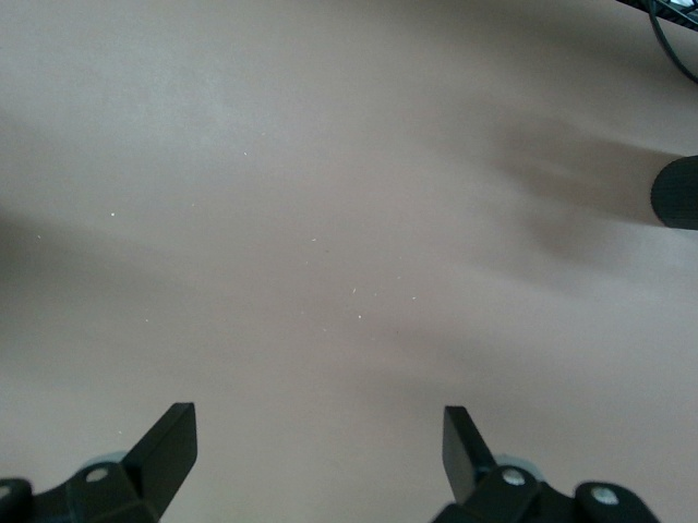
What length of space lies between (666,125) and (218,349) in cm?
66.8

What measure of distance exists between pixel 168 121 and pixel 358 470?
1.786 feet

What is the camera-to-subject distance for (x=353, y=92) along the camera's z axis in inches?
21.07

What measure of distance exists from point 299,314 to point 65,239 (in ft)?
1.063

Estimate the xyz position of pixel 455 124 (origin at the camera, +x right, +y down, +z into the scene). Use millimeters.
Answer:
(134, -179, 543)

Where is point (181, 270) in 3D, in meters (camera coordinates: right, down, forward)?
(-0.227, 0.010, 0.562)

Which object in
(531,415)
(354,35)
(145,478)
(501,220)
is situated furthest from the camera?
(531,415)

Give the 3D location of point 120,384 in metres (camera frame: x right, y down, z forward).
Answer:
(-0.322, 0.169, 0.583)

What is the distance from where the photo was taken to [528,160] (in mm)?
551

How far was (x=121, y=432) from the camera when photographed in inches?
23.36

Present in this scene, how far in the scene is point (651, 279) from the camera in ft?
1.895

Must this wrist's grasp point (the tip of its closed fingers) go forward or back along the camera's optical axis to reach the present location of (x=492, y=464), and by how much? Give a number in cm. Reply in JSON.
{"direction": "back", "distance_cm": 4.9}

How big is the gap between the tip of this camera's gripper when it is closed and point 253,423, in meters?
0.480

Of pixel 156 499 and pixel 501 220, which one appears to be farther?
pixel 501 220

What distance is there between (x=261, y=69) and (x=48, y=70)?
0.873 ft

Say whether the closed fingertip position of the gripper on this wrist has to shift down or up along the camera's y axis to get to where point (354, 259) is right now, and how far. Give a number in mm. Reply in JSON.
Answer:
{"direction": "up", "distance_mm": 64}

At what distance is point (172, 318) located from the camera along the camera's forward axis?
1.875 feet

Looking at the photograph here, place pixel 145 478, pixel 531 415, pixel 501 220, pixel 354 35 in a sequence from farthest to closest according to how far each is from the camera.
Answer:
1. pixel 531 415
2. pixel 501 220
3. pixel 354 35
4. pixel 145 478

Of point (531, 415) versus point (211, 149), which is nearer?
point (211, 149)

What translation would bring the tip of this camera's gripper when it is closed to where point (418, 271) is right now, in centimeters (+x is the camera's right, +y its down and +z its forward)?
(10.0, -4.8, 40.5)

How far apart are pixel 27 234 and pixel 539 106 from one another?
0.691 meters

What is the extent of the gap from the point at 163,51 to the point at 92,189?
0.650 feet

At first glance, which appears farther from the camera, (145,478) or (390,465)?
(390,465)

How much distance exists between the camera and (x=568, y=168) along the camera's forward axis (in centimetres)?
55.4

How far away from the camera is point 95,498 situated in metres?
0.098

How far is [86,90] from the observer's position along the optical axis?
52.8cm

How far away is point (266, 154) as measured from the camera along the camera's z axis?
1.783 feet
